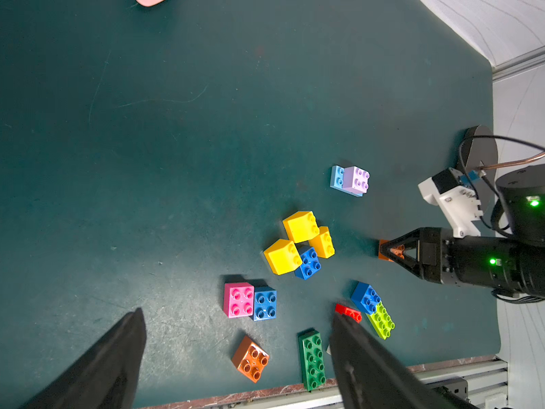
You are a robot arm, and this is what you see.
In the camera image, is it false that the orange brick at column 250, row 360 isn't on the lilac square brick at column 356, row 176's right?
=> No
If the camera pans steadily, which direction, right or left, keeps the lilac square brick at column 356, row 176 in view the longest?
=> Right
